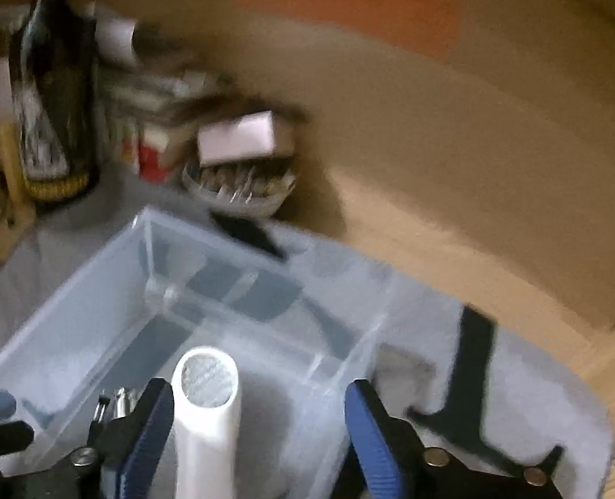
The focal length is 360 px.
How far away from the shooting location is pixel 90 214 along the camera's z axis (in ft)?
0.920

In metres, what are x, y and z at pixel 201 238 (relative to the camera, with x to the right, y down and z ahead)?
(-0.062, -0.007, 0.203)

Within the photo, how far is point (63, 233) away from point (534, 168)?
43.5cm

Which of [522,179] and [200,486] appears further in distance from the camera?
[522,179]

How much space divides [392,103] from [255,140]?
0.433 feet

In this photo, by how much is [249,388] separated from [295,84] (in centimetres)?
28.2

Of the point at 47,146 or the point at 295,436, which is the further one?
the point at 47,146

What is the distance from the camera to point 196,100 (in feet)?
0.961

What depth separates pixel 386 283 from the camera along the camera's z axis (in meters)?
0.321

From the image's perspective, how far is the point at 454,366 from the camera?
0.269 metres

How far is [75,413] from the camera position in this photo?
16.5 cm

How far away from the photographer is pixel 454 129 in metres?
0.299

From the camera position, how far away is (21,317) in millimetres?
201

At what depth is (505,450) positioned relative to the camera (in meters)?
0.218

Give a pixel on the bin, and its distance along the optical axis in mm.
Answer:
(82, 311), 173 mm

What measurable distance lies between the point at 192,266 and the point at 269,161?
0.516 ft

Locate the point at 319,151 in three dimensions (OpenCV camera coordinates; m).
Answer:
(0.014, -0.102, 0.361)

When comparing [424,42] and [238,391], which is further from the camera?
[424,42]
